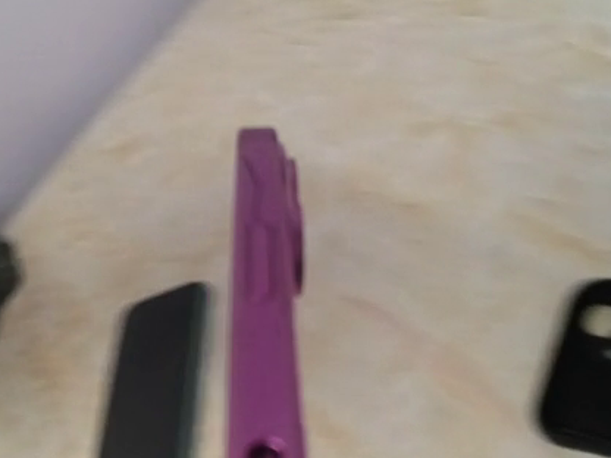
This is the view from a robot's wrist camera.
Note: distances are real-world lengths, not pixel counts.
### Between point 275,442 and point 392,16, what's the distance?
Roughly 50.1 centimeters

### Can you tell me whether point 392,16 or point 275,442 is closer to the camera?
Point 275,442

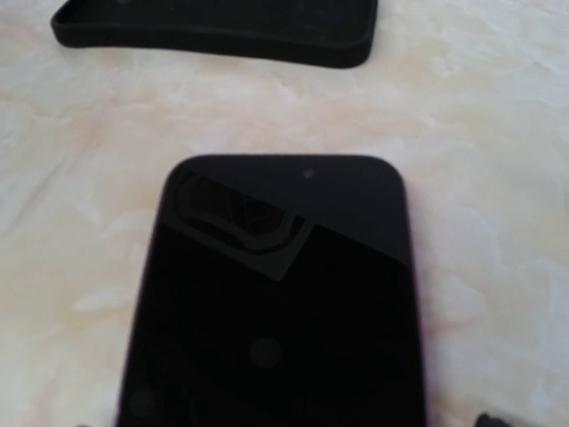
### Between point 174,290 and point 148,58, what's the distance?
Roughly 11.8 centimeters

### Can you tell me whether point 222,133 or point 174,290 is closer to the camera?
Point 174,290

